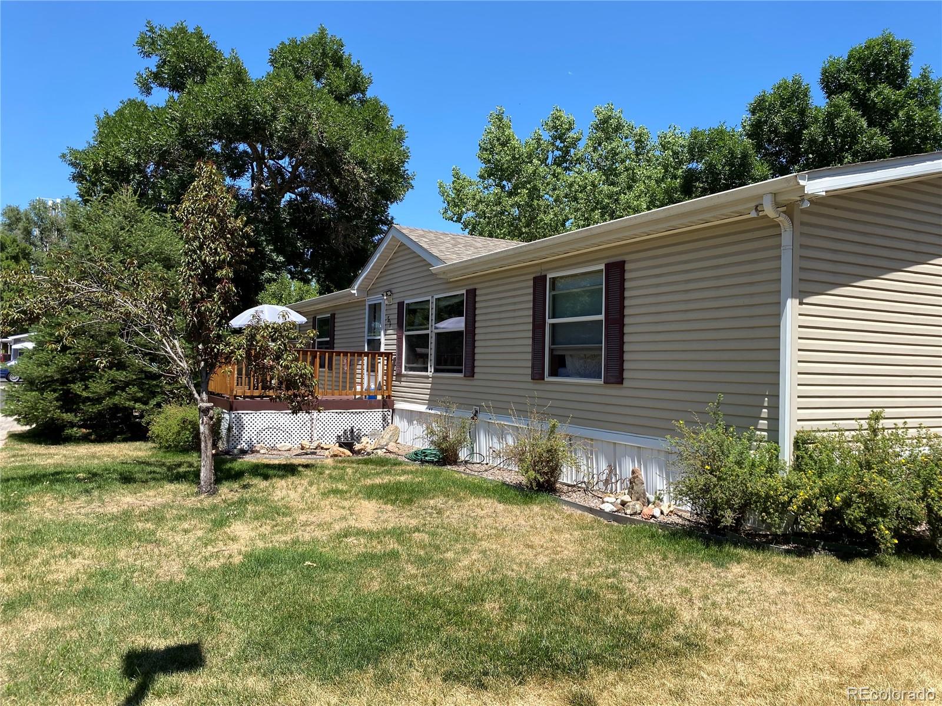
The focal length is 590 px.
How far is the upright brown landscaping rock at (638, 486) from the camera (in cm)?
676.2
